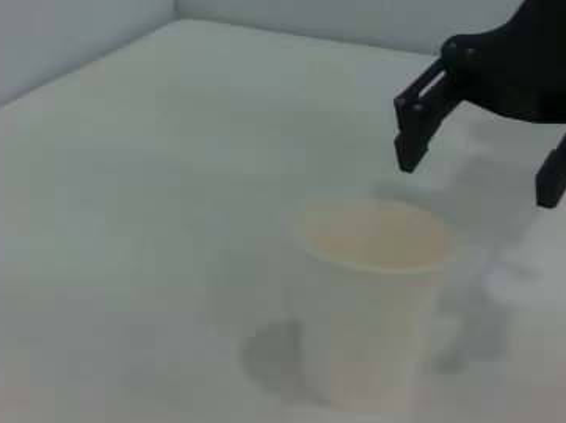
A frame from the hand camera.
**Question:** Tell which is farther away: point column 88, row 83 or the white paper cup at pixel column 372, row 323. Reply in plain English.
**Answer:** Comparing the white paper cup at pixel column 372, row 323 and point column 88, row 83, the more distant object is point column 88, row 83.

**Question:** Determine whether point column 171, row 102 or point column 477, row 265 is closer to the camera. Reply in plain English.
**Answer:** In the depth comparison of point column 171, row 102 and point column 477, row 265, the closer one is point column 477, row 265.

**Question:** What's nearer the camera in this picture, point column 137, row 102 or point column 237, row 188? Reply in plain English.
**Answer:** Of point column 137, row 102 and point column 237, row 188, nearest the camera position is point column 237, row 188.

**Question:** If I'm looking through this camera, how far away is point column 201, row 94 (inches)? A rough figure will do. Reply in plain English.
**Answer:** The estimated depth of point column 201, row 94 from the camera is 33 in.

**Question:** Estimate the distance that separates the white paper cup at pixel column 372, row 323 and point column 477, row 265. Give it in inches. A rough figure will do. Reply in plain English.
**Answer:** Measured point to point, the white paper cup at pixel column 372, row 323 and point column 477, row 265 are 7 in apart.

